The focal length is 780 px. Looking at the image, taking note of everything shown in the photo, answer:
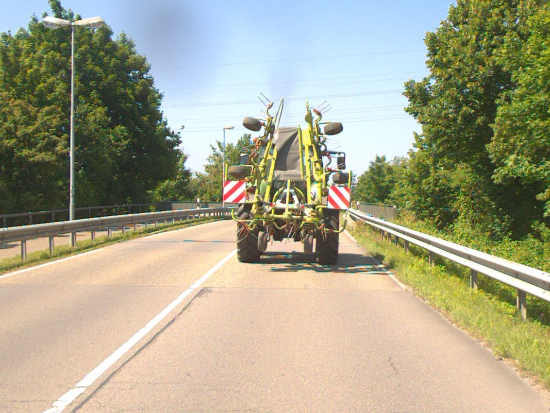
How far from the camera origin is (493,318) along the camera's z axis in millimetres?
9116

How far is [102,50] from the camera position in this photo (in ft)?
158

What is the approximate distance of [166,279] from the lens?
14188 mm

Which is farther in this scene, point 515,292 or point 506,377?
point 515,292

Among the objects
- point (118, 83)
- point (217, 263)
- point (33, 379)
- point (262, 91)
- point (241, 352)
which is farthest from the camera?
point (118, 83)

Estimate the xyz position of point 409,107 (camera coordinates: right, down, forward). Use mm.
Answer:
(4863, -3412, 28164)

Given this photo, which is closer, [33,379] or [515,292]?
[33,379]

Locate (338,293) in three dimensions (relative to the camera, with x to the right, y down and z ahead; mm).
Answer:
(1002, 1317, 12410)

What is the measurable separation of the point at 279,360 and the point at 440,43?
21.4 meters

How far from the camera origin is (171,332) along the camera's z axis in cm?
884

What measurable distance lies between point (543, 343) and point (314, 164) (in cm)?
868

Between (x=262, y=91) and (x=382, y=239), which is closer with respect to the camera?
(x=262, y=91)

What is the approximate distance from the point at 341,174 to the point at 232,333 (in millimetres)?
7475

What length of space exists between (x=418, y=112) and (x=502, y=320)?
19.6 metres

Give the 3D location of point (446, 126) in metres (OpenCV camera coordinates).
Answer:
(5.87, -2.63, 26.63)

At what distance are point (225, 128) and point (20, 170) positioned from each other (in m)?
22.5

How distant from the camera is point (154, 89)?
168 ft

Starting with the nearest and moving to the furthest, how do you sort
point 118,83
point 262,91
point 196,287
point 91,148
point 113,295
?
point 113,295, point 196,287, point 262,91, point 91,148, point 118,83

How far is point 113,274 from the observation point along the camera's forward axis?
15.0 meters

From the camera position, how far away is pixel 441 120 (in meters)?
25.9

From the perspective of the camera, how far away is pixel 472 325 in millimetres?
9231

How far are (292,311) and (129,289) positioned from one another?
137 inches

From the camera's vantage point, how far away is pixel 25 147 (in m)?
34.4
